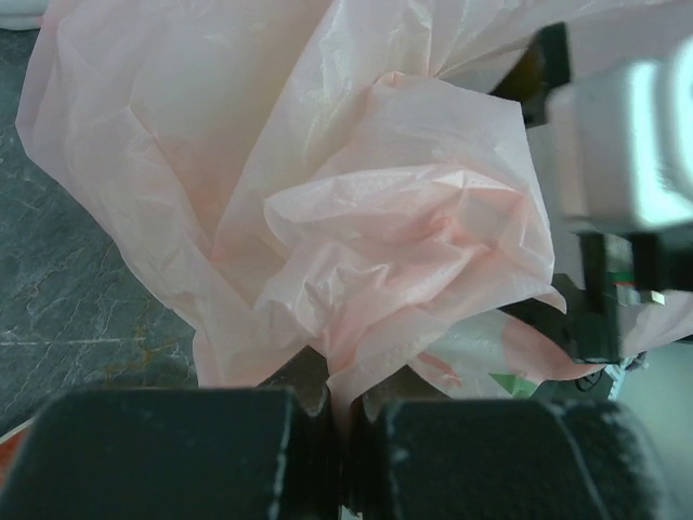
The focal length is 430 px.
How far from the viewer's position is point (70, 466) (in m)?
0.030

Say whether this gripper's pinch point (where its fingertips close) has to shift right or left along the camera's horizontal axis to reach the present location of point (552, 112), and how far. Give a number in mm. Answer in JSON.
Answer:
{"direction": "right", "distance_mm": 55}

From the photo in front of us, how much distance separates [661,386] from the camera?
575mm

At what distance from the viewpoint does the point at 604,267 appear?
0.506 ft

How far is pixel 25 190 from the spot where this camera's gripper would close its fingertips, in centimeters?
26.6

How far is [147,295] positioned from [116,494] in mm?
311

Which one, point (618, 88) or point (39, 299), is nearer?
point (618, 88)

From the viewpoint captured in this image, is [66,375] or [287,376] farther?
[66,375]

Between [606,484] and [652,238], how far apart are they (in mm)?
94

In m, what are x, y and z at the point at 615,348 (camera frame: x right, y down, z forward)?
(0.099, 0.033, 0.158)

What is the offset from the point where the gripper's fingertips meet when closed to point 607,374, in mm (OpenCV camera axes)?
(322, 123, 378)

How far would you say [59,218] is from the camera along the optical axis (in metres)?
0.291

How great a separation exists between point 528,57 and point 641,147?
86mm

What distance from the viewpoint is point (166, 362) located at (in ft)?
1.011

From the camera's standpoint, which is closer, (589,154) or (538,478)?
(538,478)

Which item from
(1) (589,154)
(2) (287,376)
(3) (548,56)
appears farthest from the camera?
(3) (548,56)

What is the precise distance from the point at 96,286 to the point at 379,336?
0.273 metres

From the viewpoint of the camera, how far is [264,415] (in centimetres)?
3.3

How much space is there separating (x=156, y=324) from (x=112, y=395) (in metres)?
0.304

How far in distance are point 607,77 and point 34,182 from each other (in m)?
0.336

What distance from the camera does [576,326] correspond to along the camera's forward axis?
0.160 m

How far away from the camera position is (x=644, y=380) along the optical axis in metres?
0.561

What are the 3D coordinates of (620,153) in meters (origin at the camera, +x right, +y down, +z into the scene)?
(0.063, -0.025, 0.098)

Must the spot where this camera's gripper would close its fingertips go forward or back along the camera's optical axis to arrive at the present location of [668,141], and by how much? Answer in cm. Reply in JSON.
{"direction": "back", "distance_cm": 5.7}

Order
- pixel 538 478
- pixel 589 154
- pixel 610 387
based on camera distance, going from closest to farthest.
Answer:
pixel 538 478 → pixel 589 154 → pixel 610 387

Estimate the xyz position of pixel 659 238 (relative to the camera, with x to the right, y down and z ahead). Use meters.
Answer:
(0.073, -0.005, 0.099)

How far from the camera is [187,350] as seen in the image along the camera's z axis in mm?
315
